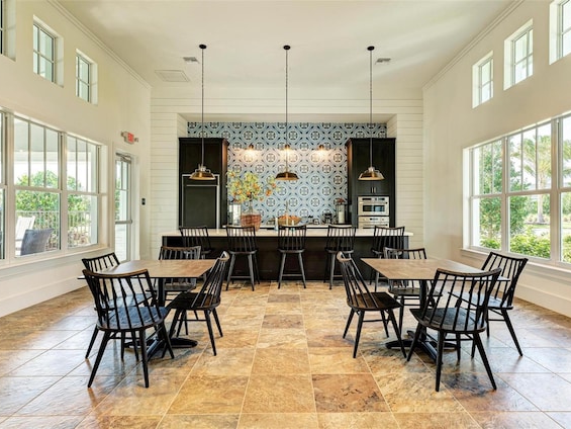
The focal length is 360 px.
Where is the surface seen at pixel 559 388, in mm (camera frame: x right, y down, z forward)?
(1877, 1187, 2461)

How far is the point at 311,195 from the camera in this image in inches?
328

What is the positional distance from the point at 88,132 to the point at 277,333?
416 centimetres

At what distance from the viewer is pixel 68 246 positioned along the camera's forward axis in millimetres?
5215

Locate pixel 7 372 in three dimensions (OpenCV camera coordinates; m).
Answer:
(-2.05, 1.17, 2.73)

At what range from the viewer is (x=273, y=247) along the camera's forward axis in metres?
5.76

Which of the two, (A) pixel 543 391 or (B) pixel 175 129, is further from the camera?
(B) pixel 175 129

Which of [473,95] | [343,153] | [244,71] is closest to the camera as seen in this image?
[473,95]

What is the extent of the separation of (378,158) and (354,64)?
2.09m

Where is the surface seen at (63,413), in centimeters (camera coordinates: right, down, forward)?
(-136, 121, 225)

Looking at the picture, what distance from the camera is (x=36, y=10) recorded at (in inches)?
173

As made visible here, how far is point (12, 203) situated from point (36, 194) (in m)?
0.49

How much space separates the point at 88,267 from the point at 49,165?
270 cm

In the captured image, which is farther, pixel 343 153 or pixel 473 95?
pixel 343 153

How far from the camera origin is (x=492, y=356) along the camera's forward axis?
295 cm

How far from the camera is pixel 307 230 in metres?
6.06

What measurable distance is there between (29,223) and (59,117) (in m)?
1.40

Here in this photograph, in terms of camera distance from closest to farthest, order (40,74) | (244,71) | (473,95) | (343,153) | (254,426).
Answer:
1. (254,426)
2. (40,74)
3. (473,95)
4. (244,71)
5. (343,153)

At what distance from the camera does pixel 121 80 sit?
6.43 metres

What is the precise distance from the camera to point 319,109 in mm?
7566

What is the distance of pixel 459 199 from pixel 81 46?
6.27m

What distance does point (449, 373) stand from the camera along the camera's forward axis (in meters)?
2.67
